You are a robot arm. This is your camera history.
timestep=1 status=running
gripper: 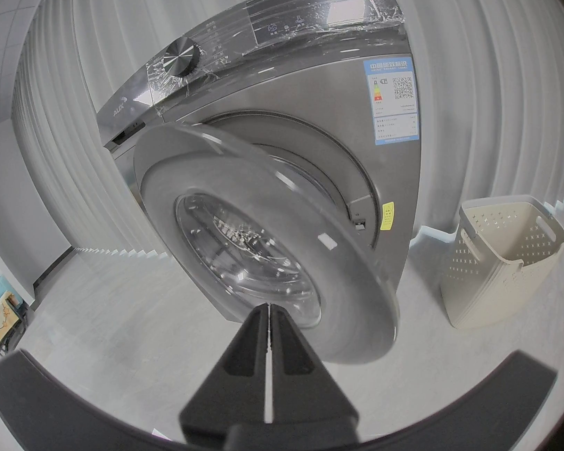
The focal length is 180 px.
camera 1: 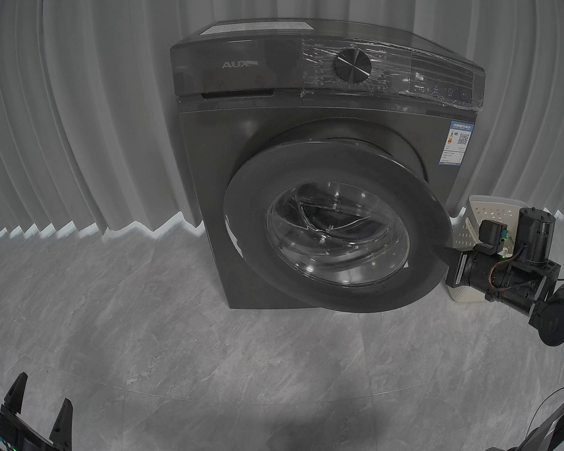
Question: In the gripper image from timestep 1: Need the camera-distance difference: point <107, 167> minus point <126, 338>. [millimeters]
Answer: About 142 millimeters further away.

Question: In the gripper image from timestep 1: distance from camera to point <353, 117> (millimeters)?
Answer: Point <353, 117> sits about 200 millimeters away.

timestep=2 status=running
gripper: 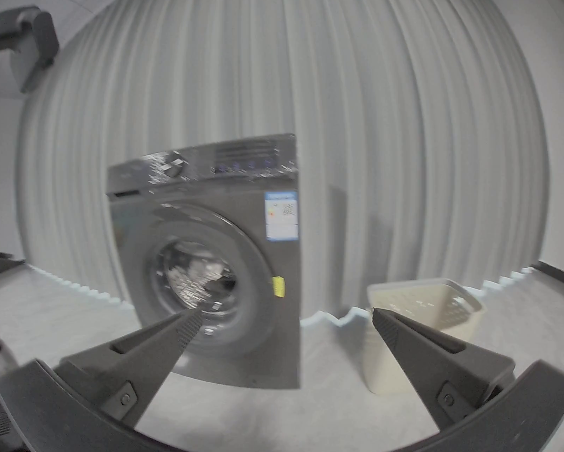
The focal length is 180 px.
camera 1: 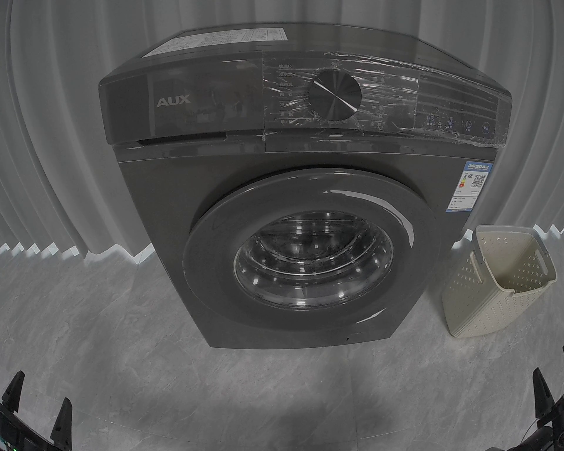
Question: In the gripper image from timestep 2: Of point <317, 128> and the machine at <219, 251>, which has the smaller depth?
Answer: It looks like the machine at <219, 251> is nearer.

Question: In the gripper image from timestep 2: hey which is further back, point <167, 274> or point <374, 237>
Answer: It would be point <374, 237>.

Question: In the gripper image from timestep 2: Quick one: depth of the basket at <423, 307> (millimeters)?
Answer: I'd estimate 597 millimeters.

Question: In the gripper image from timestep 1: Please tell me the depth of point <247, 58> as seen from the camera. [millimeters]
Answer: I'd say 165 millimeters.

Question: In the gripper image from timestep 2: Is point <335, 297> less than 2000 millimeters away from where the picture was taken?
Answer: yes

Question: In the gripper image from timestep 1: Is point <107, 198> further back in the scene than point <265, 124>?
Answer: yes

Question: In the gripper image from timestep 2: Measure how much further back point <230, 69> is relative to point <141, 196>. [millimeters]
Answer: 310 millimeters behind.

